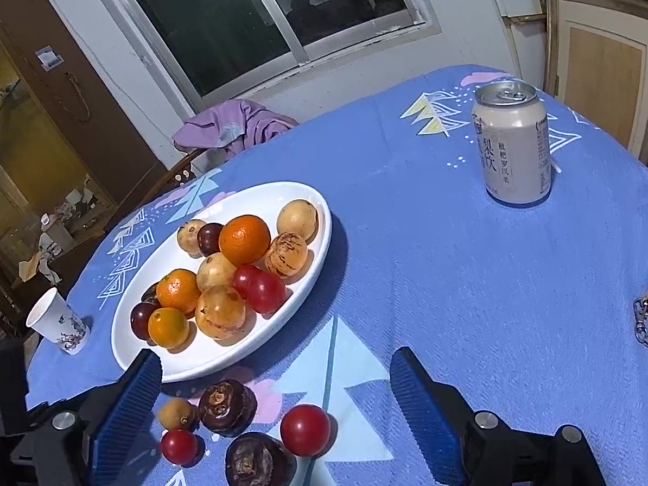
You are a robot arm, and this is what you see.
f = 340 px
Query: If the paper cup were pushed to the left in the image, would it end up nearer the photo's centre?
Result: no
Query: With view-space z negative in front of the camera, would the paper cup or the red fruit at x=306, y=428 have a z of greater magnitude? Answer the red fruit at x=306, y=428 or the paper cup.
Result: the paper cup
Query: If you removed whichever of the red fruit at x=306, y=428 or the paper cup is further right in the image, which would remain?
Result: the paper cup
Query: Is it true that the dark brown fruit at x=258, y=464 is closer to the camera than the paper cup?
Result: yes
